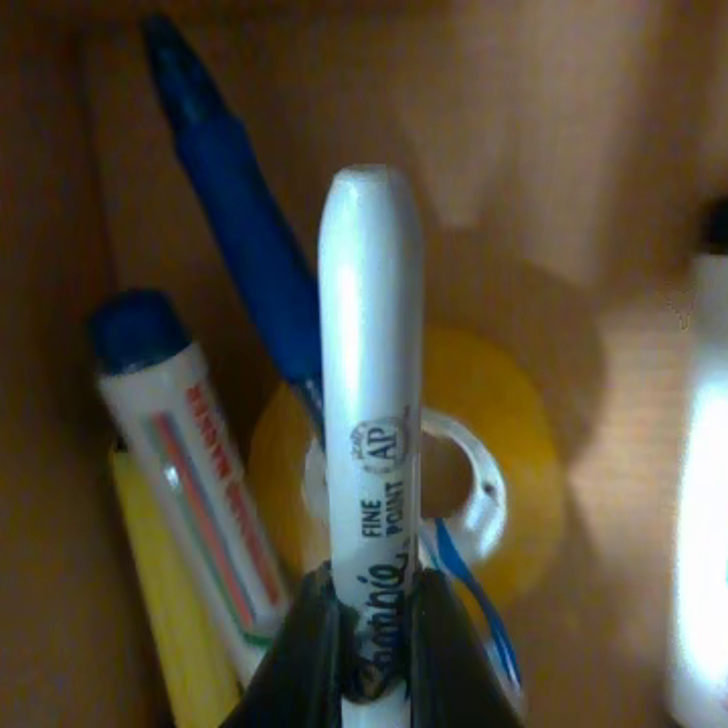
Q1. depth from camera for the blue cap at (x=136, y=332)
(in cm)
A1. 9.7 centimeters

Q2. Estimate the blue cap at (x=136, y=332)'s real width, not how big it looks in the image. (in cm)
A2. 1.2 centimeters

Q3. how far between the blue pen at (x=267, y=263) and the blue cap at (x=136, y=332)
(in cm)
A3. 2.4 centimeters

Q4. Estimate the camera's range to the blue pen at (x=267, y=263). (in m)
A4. 0.107 meters

